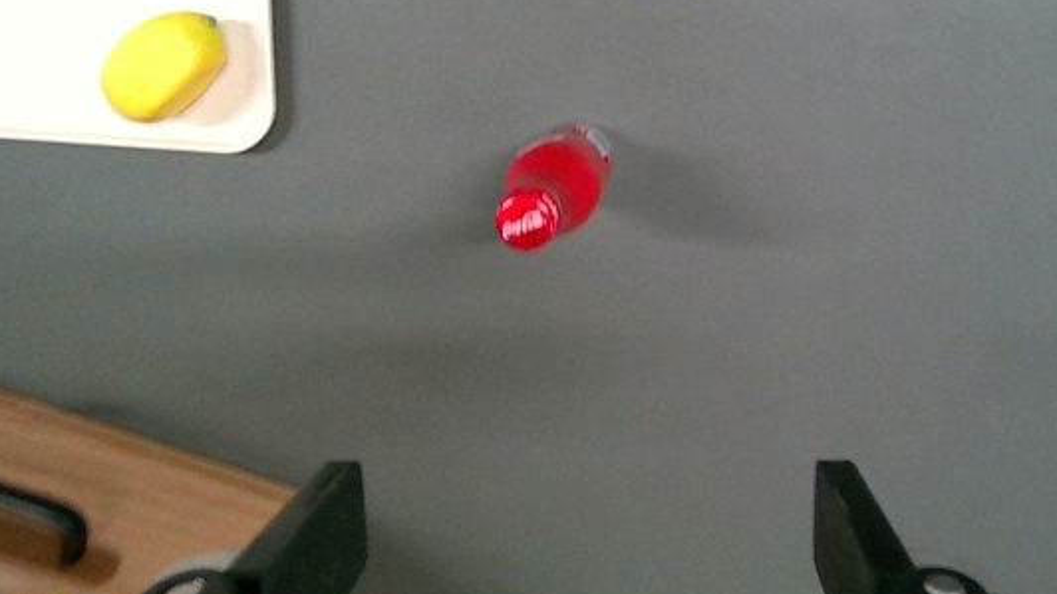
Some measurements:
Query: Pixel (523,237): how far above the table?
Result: About 18.1 centimeters.
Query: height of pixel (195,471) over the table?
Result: About 2.3 centimeters.
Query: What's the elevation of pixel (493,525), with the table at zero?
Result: About 0.0 centimeters.
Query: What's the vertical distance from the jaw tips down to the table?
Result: About 36.9 centimeters.
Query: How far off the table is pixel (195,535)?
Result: About 7.6 centimeters.
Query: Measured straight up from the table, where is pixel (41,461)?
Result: About 5.2 centimeters.
